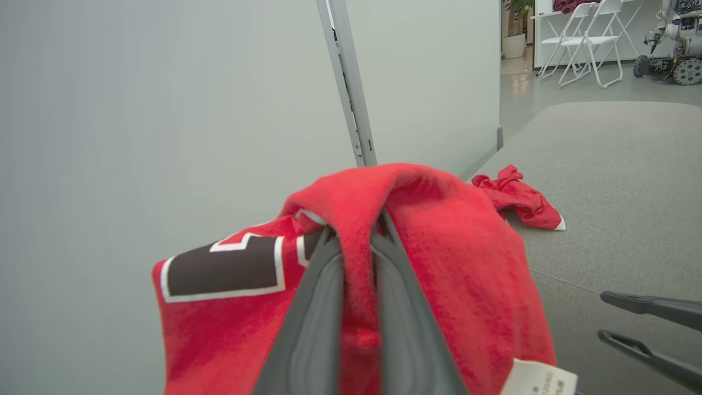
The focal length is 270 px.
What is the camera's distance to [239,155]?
0.577 metres

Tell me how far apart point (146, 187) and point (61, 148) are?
12.9cm

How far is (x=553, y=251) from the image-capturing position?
475 millimetres

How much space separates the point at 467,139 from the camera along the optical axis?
46.40 inches

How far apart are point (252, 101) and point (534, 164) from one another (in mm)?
741

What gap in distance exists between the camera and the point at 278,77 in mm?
588

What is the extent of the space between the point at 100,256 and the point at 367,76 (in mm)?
736

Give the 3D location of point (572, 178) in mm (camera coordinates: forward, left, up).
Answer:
(618, -526, 72)

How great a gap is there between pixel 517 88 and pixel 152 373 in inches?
151.39

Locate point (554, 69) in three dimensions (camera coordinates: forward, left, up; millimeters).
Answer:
(3159, -2494, 1712)

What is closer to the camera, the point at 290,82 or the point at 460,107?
the point at 290,82

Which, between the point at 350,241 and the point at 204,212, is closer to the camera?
the point at 350,241

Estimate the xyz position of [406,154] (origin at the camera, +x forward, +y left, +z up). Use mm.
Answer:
(931, -189, 187)

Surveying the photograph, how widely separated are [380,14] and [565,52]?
347.8 cm

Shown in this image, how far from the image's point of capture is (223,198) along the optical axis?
576 millimetres

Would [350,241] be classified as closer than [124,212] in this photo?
Yes

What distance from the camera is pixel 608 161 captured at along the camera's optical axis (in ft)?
2.088

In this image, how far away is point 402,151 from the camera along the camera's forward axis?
36.03 inches

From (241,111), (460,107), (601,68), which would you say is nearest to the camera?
(241,111)

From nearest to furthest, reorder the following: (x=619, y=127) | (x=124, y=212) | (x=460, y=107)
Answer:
(x=124, y=212) → (x=619, y=127) → (x=460, y=107)

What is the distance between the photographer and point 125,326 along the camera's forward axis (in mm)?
503

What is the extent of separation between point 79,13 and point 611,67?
4.030m

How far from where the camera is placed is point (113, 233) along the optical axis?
0.459m
